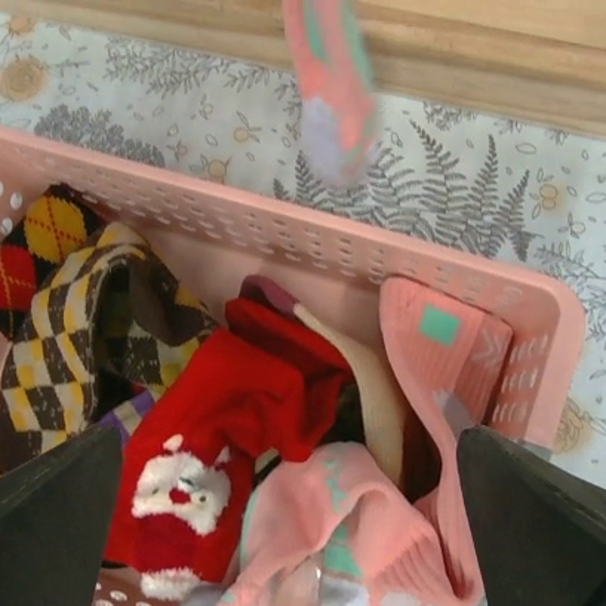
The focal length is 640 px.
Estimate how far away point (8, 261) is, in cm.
32.1
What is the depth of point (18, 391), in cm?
33.6
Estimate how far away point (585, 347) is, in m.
0.327
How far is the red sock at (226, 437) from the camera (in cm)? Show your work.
True size ≈ 13.4 cm
Opposite edges: (135, 567), (305, 326)
Size in the image = √((305 - 135)² + (567 - 326)²) = 295 px
Depth = focal length · true size / size in the image = 640 · 13.4 / 295 = 29.1 cm
